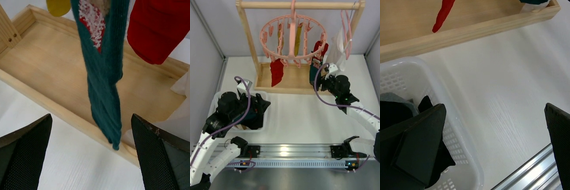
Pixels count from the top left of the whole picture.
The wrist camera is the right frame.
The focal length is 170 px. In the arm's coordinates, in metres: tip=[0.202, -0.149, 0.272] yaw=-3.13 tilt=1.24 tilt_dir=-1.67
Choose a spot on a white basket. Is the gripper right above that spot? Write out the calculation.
White basket: pixel (454, 138)
Spot straight below the gripper: (459, 132)
Gap right in the image ≈ -0.016 m
Gap up in the image ≈ -0.018 m
Image right, in the arm's axes = (cos(yaw), sin(yaw)) = (cos(-3.13), sin(-3.13)) = (-1.000, -0.012)
Image up, in the arm's axes = (-sin(yaw), cos(yaw)) = (0.012, -1.000)
Move = gap right × image right + gap up × image up = -0.016 × (-1.000, -0.012) + (-0.018) × (0.012, -1.000) = (0.016, 0.018) m
Goal = tip + move = (0.202, -0.149) + (0.016, 0.018) = (0.218, -0.131) m
Distance to move = √(0.016² + 0.018²) = 0.024 m
Lined up (within 0.02 m)? 0.024 ≥ 0.02, so no
